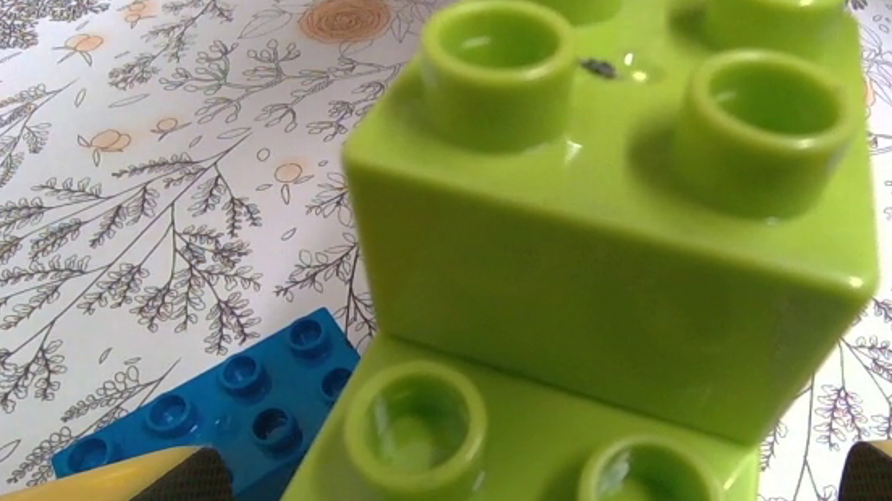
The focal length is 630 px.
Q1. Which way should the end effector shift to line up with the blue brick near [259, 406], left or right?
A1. left

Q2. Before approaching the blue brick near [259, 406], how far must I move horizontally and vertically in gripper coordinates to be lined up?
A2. left: 0.060 m and down: 0.021 m

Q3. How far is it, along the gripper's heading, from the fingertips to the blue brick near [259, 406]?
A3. about 0.039 m

